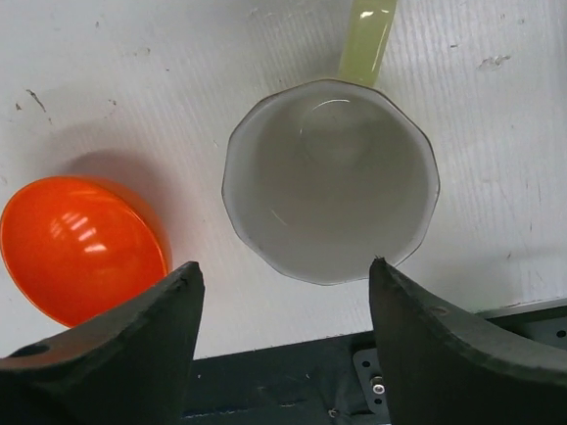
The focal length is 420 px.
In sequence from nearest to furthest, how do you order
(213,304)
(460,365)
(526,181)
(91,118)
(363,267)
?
(460,365) → (363,267) → (526,181) → (91,118) → (213,304)

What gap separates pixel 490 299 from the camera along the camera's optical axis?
29.6cm

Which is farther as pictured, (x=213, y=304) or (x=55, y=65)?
(x=213, y=304)

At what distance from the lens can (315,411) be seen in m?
0.362

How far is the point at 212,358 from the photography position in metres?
0.360

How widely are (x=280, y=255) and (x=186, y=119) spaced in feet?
0.464

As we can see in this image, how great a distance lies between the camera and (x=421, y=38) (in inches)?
9.39

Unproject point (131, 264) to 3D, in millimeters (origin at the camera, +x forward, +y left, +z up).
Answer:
(297, 106, -37)

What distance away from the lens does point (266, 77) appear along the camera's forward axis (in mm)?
260

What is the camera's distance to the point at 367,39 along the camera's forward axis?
15.3 cm

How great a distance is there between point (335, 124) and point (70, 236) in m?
0.194

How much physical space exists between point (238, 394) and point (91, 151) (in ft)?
0.773

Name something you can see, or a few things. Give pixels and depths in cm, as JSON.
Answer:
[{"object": "glossy red-orange bowl", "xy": [78, 249], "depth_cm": 29.7}, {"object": "pale yellow-green handled cup", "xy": [333, 175], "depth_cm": 27.3}]

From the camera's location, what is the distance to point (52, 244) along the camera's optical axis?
0.288 metres

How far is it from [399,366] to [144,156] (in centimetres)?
23.9

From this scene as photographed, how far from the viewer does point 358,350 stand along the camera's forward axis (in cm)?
33.0

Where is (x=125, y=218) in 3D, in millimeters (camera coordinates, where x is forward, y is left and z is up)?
(281, 104, -4)

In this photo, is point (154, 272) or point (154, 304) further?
point (154, 272)
